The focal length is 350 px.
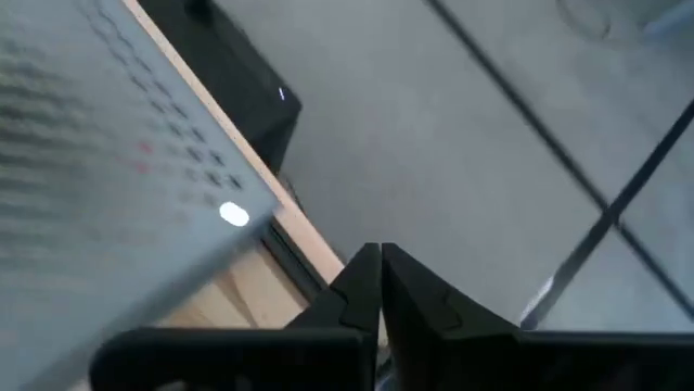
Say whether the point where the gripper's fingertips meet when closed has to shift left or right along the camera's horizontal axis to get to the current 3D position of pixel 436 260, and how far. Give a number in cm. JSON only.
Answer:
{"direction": "right", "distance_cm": 31.9}

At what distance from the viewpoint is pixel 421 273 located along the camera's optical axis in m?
0.083

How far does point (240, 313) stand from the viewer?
0.963 ft

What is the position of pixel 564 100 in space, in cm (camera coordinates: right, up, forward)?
(108.5, 48.0, 175.2)

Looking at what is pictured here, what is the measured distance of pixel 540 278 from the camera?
142.0cm

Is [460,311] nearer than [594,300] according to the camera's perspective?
Yes

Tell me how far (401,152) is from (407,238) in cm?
34.0

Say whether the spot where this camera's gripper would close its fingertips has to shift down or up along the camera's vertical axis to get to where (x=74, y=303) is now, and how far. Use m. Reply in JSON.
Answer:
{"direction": "down", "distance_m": 0.028}

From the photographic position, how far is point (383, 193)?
1.324 metres

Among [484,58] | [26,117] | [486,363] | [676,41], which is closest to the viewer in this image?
[486,363]

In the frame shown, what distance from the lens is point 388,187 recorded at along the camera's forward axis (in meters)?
1.338

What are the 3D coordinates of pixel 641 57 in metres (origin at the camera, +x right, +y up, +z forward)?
(1.715, 0.814, 2.040)

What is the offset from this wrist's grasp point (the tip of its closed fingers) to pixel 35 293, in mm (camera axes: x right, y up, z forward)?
(-142, -22, 38)

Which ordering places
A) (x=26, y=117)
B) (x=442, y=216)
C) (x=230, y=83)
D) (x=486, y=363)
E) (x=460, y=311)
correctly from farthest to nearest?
(x=442, y=216) > (x=230, y=83) > (x=26, y=117) > (x=460, y=311) > (x=486, y=363)

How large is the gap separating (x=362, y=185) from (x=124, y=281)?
1.163 meters

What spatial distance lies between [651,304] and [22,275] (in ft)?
6.875

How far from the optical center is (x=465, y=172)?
145.7 centimetres

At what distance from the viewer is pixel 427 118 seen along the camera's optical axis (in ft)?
4.839

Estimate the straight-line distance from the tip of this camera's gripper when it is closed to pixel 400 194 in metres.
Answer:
1.249

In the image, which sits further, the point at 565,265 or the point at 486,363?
the point at 565,265

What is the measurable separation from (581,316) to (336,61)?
144.2cm

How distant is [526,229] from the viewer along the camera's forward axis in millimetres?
1466

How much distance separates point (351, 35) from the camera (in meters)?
1.485

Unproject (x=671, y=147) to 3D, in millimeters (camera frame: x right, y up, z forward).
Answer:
(1755, 267, 1892)

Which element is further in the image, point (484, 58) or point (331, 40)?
point (484, 58)

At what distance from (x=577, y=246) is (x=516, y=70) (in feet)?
2.855

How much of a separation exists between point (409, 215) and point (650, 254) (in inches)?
48.78
